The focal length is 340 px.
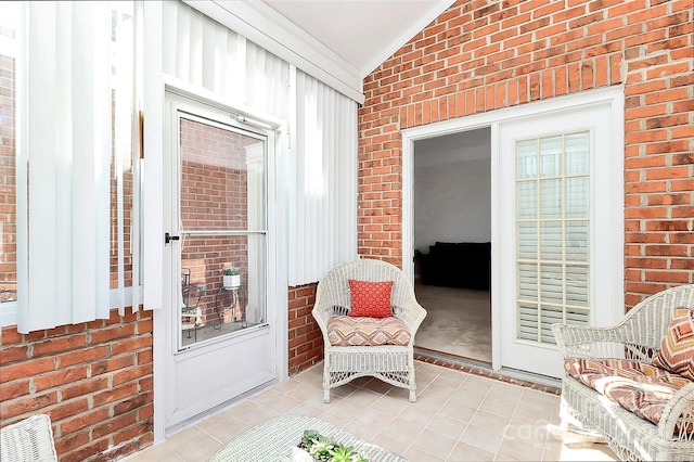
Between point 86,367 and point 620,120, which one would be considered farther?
point 620,120

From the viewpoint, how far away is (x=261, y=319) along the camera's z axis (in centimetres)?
273

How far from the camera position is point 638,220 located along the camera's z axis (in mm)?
2262

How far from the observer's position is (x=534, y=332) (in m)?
2.79

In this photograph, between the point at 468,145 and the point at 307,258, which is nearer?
the point at 307,258

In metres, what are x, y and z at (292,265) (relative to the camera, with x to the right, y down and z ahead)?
(-0.46, 0.28, 2.82)

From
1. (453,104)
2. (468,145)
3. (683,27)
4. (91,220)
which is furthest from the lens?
(468,145)

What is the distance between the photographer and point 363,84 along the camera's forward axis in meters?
3.63

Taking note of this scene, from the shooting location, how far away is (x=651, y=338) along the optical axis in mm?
1996

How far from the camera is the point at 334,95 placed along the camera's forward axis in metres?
3.29

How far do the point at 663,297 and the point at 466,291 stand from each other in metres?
4.40

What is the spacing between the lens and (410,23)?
3.21m

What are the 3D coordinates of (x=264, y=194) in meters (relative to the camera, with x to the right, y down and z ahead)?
(-0.67, -0.29, 2.73)

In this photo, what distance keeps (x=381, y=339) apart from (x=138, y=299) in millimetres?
1552

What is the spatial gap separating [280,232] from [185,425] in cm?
145

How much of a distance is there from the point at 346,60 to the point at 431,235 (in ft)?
15.2

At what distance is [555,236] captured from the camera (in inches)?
106

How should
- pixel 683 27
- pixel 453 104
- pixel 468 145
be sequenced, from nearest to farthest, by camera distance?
pixel 683 27 → pixel 453 104 → pixel 468 145

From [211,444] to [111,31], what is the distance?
2.29m

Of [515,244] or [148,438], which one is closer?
[148,438]

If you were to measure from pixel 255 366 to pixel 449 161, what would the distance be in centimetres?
580

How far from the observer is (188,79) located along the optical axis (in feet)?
6.90

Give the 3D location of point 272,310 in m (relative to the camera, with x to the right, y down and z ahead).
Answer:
(-0.61, 0.65, 2.77)
